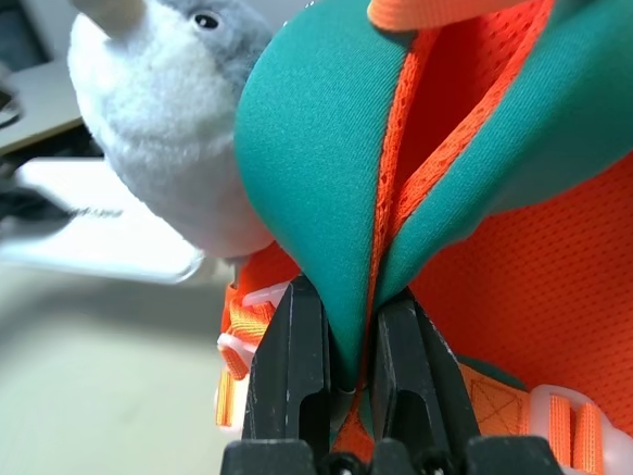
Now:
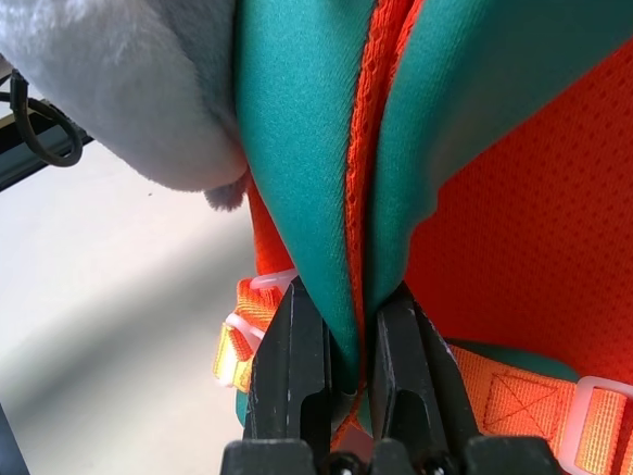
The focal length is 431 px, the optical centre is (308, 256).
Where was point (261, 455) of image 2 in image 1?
on the gripper
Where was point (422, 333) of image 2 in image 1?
on the gripper
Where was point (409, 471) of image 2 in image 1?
on the gripper
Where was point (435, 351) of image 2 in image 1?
on the gripper
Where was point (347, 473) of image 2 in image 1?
on the gripper
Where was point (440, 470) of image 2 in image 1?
on the gripper
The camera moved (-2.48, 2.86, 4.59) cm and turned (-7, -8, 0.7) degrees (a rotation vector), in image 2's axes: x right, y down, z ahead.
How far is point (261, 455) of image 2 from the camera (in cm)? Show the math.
Same point in image 1: it moves with the camera, so can't triangulate
Estimated depth ~ 6.3 cm
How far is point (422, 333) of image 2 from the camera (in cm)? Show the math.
Same point in image 1: it moves with the camera, so can't triangulate
Estimated depth ~ 9.3 cm
